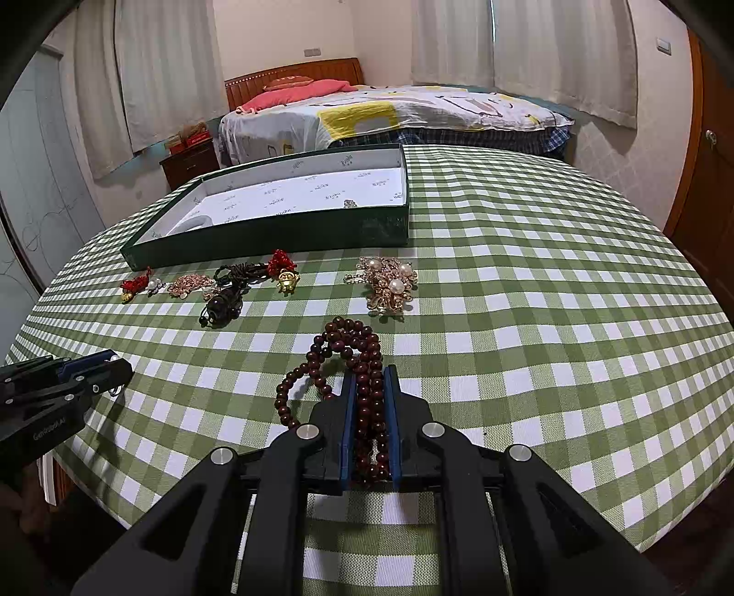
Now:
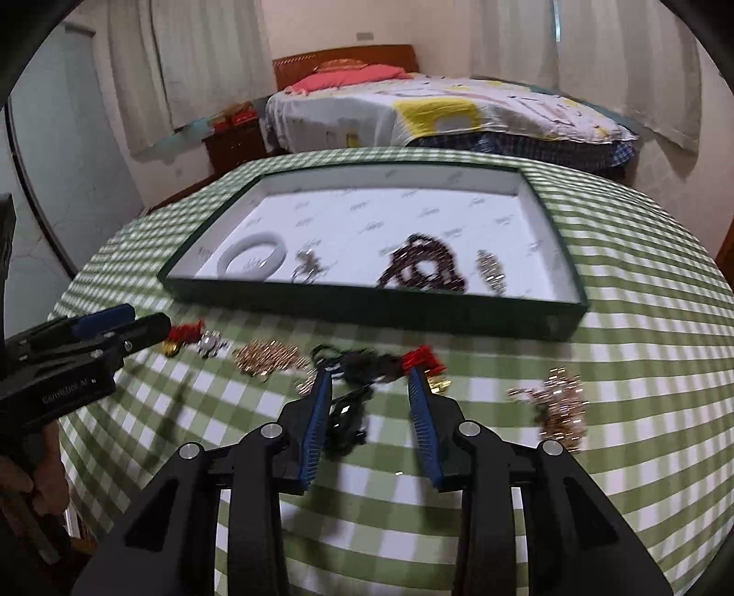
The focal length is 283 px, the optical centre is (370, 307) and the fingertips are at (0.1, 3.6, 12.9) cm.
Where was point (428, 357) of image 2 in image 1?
[282, 258]
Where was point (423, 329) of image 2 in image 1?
[292, 251]
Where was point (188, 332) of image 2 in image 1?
[140, 281]
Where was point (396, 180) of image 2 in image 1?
[301, 169]
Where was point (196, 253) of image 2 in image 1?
[150, 236]
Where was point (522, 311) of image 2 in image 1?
[358, 220]
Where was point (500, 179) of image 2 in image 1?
[384, 155]
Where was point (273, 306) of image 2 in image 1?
[196, 257]
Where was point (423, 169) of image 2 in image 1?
[322, 157]
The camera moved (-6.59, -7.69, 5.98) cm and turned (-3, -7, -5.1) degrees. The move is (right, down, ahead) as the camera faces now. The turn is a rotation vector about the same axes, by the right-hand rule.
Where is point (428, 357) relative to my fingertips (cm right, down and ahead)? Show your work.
Match in image 1: (282, 258)
Lens distortion: small
Corrected for the turn = (282, 258) rotated by (3, 7, 5.1) degrees = (323, 238)
Parallax in y = 238 - 357 = -119 px
Pixels from centre = 238 - 307 = -69 px
Depth = (focal length * move down - pixels from centre * move ahead) / parallax = (283 * (-7.69) - (-69) * 5.98) / (-119) = (-2176.27 - (-412.62)) / (-119) = -1763.65 / (-119) = 14.8 cm
Right of the camera: about 3.2 cm
Down from the camera: about 2.7 cm
Offset = (right, down, depth) - fingertips = (3.2, 2.7, 14.8) - (0.1, 3.6, 12.9) = (3.1, -0.9, 1.9) cm
Between the fingers? no
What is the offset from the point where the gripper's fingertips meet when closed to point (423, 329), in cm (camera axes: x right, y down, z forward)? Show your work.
Match in image 1: (292, 251)
Lens distortion: small
Corrected for the turn = (292, 251) rotated by (3, 7, 5.1) degrees = (333, 232)
Parallax in y = 232 - 329 = -97 px
Pixels from centre = 232 - 307 = -75 px
Depth = (focal length * move down - pixels from centre * move ahead) / parallax = (283 * (-7.69) - (-75) * 5.98) / (-97) = (-2176.27 - (-448.5)) / (-97) = -1727.77 / (-97) = 17.8 cm
Right of the camera = (x - centre x) * depth / focal length = (423 - 370) * 17.8 / 283 = 3.3 cm
Down from the camera = (y - centre y) * depth / focal length = (329 - 307) * 17.8 / 283 = 1.4 cm
Offset = (right, down, depth) - fingertips = (3.3, 1.4, 17.8) - (0.1, 3.6, 12.9) = (3.2, -2.2, 4.9) cm
Between the fingers? no
